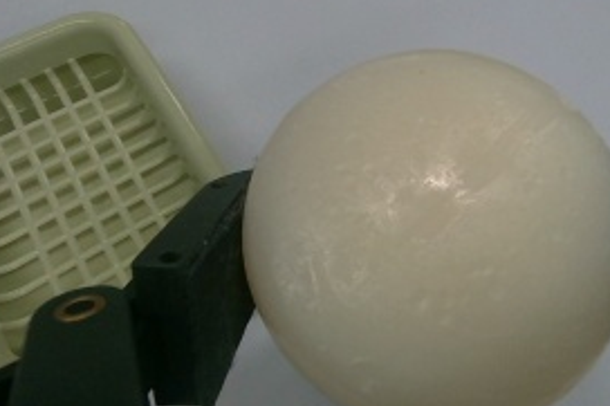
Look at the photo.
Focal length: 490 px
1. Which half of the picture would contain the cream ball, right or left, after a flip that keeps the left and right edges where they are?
Right.
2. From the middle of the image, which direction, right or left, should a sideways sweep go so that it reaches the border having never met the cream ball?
Left.
